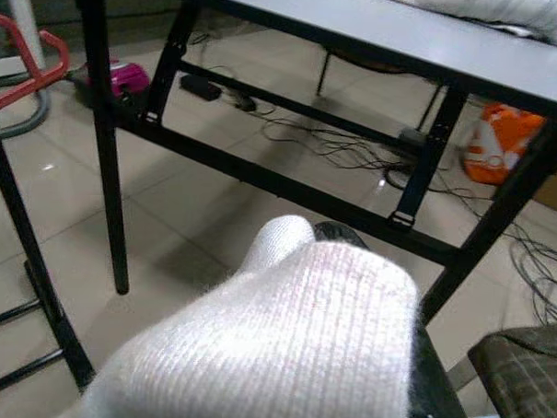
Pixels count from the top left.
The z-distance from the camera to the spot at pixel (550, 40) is 0.521 m.
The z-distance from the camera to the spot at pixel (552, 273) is 1.167 m.
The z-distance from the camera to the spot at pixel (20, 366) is 0.684 m.
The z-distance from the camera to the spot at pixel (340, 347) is 0.045 m.
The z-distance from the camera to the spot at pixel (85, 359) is 0.693 m.
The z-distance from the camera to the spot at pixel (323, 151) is 1.426 m.
